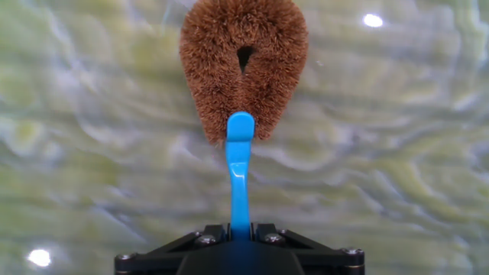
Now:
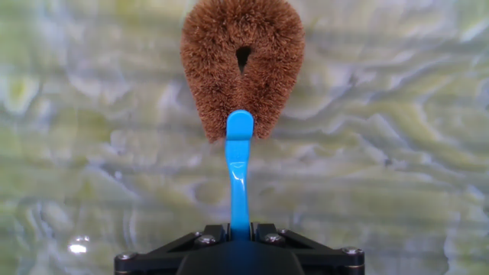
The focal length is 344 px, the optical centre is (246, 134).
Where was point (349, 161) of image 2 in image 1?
[348, 211]
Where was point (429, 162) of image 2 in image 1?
[421, 214]
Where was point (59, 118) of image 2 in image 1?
[67, 163]
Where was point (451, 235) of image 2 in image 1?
out of view
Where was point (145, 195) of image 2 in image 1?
[146, 239]
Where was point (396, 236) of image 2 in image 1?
out of view
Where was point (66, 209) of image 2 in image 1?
[63, 251]
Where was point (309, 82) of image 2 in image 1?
[316, 139]
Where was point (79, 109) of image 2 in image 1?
[89, 155]
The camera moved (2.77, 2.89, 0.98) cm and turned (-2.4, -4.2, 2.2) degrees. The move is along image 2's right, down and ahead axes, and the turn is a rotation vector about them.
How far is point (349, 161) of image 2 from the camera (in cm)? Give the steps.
Same point in image 1: (348, 211)
Lens distortion: small
Without the rotation = (348, 211) rotated by (2.4, 4.2, -2.2) degrees = (378, 193)
Parallax in y = 193 - 161 = 32 px
Pixels from centre = 193 - 134 = 59 px
Depth = (focal length * move down - pixels from centre * move ahead) / parallax = (344 * 2.89 - 59 * 0.98) / 32 = (994.16 - 57.82) / 32 = 936.34 / 32 = 29.3 cm
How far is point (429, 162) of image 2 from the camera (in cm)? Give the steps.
Same point in image 1: (421, 214)
Lens distortion: small
Without the rotation = (421, 214) rotated by (2.4, 4.2, -2.2) degrees = (455, 194)
Parallax in y = 194 - 162 = 32 px
Pixels from centre = 194 - 134 = 60 px
Depth = (focal length * move down - pixels from centre * move ahead) / parallax = (344 * 2.89 - 60 * 0.98) / 32 = (994.16 - 58.8) / 32 = 935.36 / 32 = 29.2 cm
